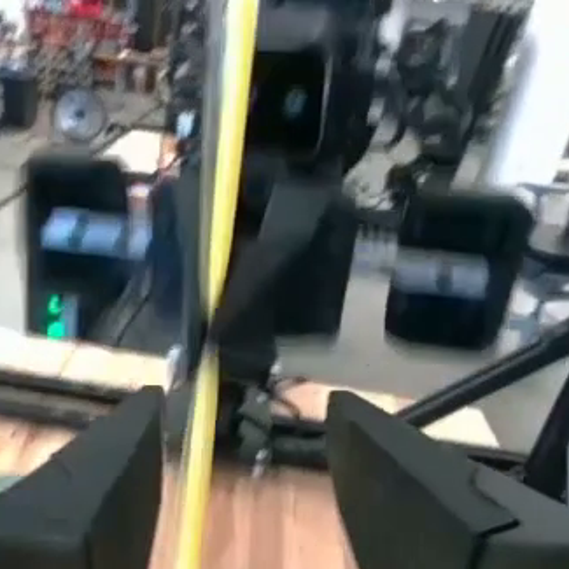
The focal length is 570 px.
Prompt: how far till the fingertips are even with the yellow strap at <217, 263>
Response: 7.6 cm along the approach axis.

